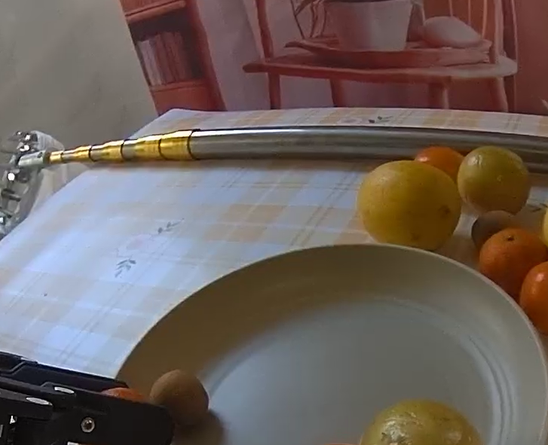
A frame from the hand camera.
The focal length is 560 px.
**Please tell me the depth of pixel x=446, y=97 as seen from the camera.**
32.8 in

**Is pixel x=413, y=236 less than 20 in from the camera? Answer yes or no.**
yes

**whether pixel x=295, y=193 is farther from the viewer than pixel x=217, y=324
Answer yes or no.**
yes

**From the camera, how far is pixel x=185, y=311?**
11.7 in

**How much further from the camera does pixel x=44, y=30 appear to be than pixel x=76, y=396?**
43.0 in

